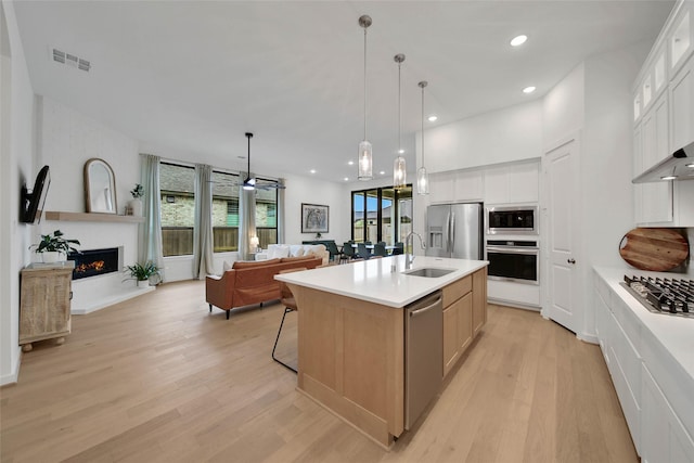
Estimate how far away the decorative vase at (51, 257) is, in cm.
301.3
